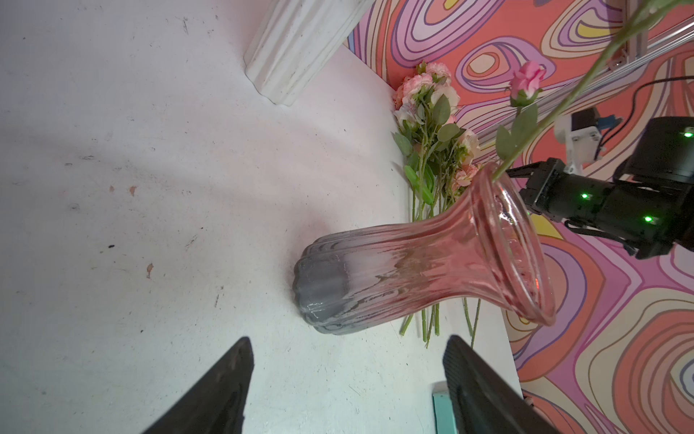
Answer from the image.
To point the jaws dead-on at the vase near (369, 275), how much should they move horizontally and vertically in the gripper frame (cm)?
It's 1.9 cm right and 4.5 cm down in the gripper's frame.
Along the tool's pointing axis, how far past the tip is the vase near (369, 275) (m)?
Still 0.097 m.
